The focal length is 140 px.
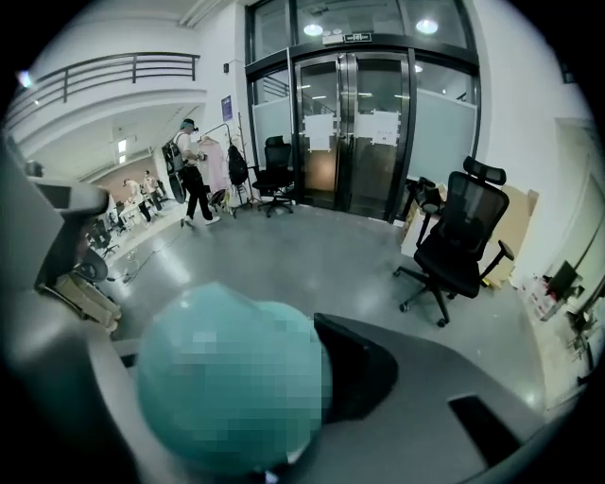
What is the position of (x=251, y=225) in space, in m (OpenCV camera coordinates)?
(-0.737, -0.246, 2.021)

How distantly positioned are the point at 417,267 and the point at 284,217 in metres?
1.85

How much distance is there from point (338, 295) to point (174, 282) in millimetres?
1654

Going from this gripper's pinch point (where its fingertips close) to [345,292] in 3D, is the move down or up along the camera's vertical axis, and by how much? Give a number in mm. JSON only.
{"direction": "down", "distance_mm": 356}

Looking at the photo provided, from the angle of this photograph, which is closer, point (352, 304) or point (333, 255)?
point (352, 304)

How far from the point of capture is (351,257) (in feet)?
4.67

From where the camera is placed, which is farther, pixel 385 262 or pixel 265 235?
pixel 265 235

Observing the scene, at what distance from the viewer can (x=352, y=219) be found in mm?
2070

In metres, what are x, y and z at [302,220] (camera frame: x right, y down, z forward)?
(-0.004, -0.315, 2.072)

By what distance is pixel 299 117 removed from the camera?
5.794 feet

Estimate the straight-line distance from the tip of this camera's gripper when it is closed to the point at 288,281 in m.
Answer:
1.15

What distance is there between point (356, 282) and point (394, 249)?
0.73 metres

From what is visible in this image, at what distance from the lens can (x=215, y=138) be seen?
2.03 metres

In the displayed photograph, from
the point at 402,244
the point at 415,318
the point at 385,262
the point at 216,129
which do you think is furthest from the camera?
the point at 216,129

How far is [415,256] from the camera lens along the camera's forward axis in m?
0.82

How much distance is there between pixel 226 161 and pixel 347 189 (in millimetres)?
1915

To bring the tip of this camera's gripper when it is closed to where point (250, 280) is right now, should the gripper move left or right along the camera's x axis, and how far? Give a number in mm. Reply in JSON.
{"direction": "left", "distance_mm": 467}

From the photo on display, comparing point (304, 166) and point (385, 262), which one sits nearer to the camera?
point (385, 262)

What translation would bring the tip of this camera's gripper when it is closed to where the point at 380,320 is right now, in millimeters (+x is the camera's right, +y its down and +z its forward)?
(568, 512, 770)

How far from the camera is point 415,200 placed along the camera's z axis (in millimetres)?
1524

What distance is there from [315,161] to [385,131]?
42.63 inches

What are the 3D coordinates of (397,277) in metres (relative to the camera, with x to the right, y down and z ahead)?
(0.889, 0.329, 1.174)

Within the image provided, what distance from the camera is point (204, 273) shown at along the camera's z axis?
1.30 metres

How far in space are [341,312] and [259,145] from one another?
9.346 ft

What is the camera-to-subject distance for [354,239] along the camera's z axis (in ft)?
5.48

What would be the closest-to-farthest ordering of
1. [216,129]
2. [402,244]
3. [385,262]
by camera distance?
[385,262], [402,244], [216,129]

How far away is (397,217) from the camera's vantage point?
193.7 centimetres
